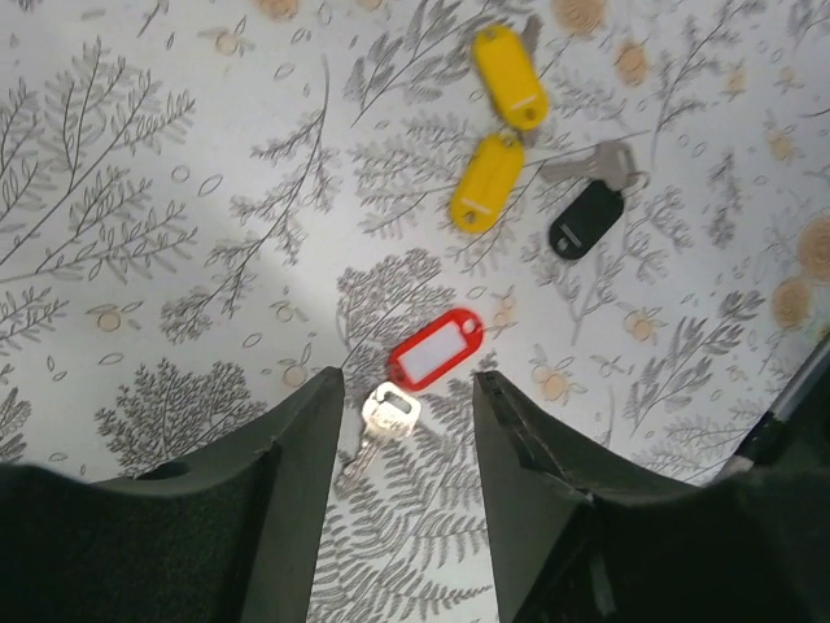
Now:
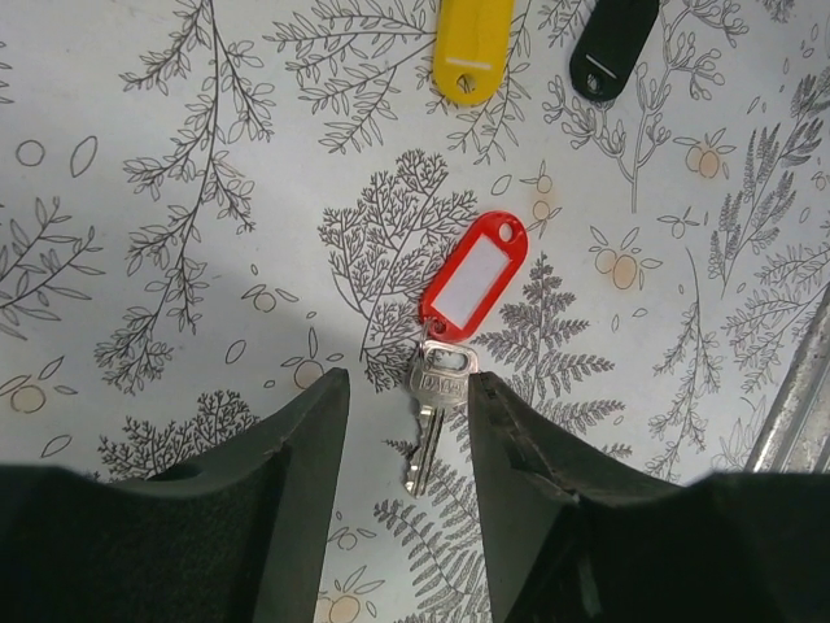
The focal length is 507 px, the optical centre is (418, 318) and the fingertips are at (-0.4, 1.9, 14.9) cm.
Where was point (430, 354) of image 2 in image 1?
[385, 394]
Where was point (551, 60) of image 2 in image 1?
[537, 221]
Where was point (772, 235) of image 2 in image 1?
[684, 401]
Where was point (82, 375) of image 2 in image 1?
[148, 319]
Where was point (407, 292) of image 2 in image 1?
[385, 343]
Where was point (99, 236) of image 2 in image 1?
[198, 235]
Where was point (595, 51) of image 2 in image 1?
[570, 224]
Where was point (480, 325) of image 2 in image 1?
[429, 385]
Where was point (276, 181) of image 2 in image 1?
[322, 239]
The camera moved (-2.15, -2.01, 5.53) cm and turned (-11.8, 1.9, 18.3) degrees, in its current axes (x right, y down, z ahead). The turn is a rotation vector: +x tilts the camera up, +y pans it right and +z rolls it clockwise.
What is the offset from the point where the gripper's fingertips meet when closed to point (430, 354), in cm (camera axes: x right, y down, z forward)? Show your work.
Match in image 1: (385, 394)
Lens distortion: small
With the camera's turn undone = (385, 394) rotated by (11.8, -1.9, -18.3) degrees = (378, 300)
Shift in y = 300 − 354 = -54 px
Pixels from centre = 300 − 318 = -18 px
Depth = (focal length × move down − pixels from centre × move ahead) / shift = (507 × (-2.01) − (-18) × 5.53) / (-54) = (-1019.07 − (-99.54)) / (-54) = -919.53 / (-54) = 17.0 cm
Right of the camera = (x − centre x) × depth / focal length = (430 − 418) × 17.0 / 507 = 0.4 cm
Down from the camera = (y − centre y) × depth / focal length = (354 − 318) × 17.0 / 507 = 1.2 cm
Offset = (right, down, depth) − fingertips = (0.4, 1.2, 17.0) − (-0.4, 1.9, 14.9) = (0.8, -0.7, 2.1) cm
Between the fingers? no
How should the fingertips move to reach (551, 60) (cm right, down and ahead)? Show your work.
Match in image 1: (537, 221)
Lens distortion: small
With the camera's turn undone = (537, 221) rotated by (11.8, -1.9, -18.3) degrees = (471, 76)
Shift in x = 471 − 551 = -80 px
Pixels from centre = 471 − 418 = 53 px
Depth = (focal length × move right − pixels from centre × move ahead) / shift = (507 × (-2.15) − 53 × 5.53) / (-80) = (-1090.05 − 293.09) / (-80) = -1383.14 / (-80) = 17.3 cm
Right of the camera ≈ 4.6 cm
Down from the camera ≈ -9.0 cm
Offset = (right, down, depth) − fingertips = (4.6, -9.0, 17.3) − (-0.4, 1.9, 14.9) = (5.0, -10.9, 2.4) cm
Between the fingers? no
